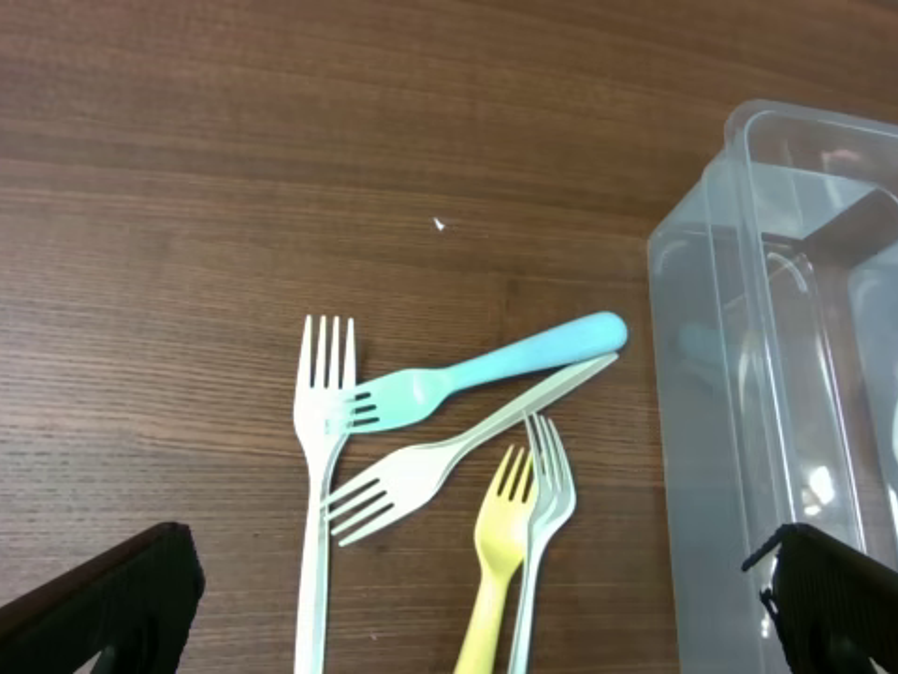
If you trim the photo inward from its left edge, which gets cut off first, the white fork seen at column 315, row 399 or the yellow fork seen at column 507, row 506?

The white fork

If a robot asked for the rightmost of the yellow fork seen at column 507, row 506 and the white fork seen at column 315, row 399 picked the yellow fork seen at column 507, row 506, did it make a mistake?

No

